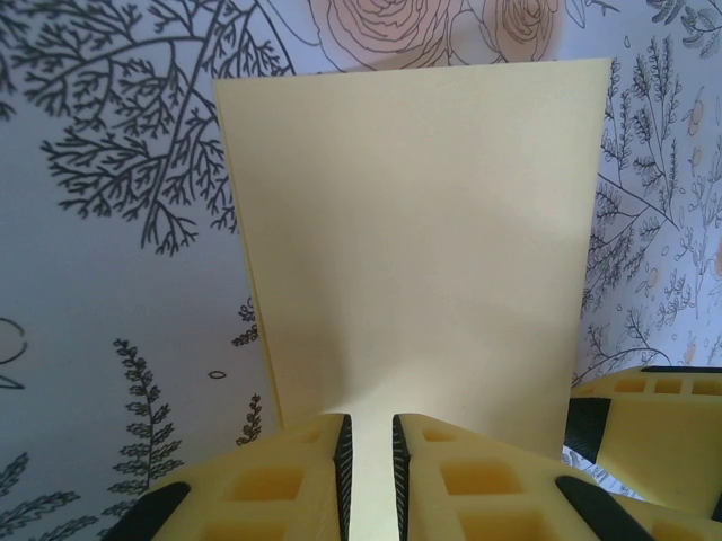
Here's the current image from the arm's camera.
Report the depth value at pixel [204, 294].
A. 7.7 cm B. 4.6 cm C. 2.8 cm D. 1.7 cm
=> A. 7.7 cm
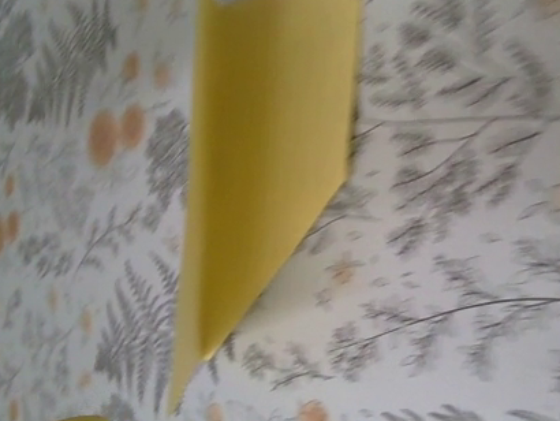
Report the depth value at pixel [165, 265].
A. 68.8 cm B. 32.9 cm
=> B. 32.9 cm
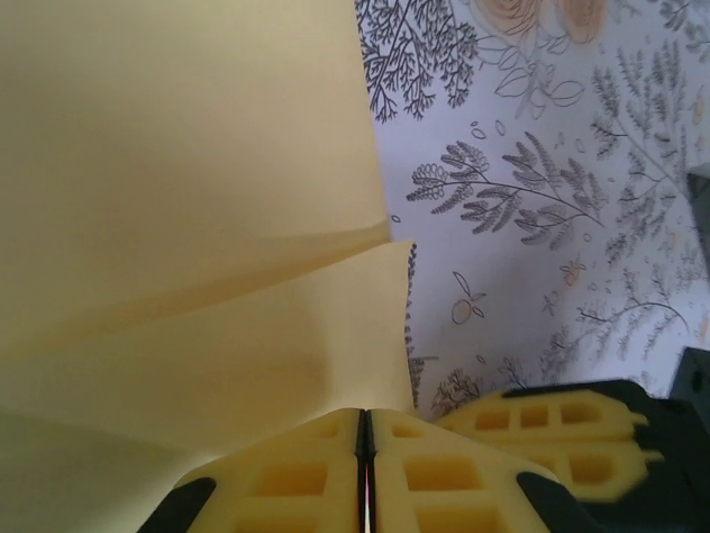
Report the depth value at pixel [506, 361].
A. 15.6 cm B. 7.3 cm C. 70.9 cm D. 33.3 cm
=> A. 15.6 cm
